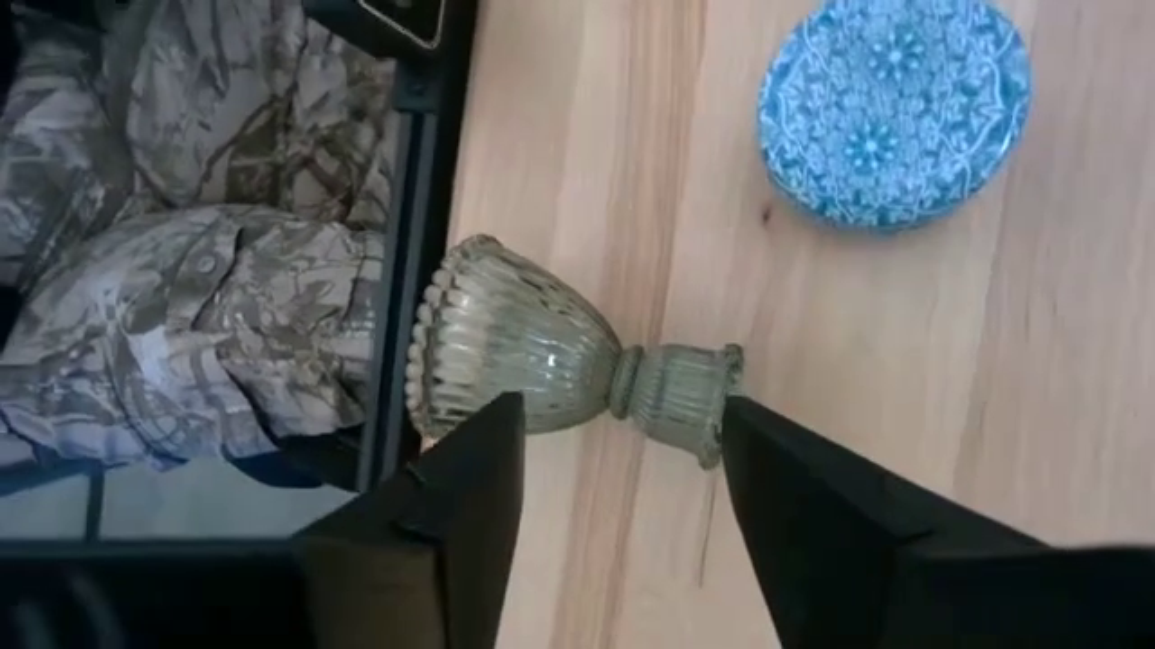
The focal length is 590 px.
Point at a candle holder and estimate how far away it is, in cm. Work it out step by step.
Location: (511, 334)
Opposite edges: (414, 332), (740, 368)
Size in pixels = sqrt((740 - 414)^2 + (368 - 332)^2) = 328 px
Physical size ≈ 9.6 cm
Depth = focal length * physical size / size in pixels = 590 * 9.6 / 328 = 17.3 cm
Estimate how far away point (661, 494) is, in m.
0.204
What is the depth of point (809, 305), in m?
0.185
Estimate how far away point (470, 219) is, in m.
0.236
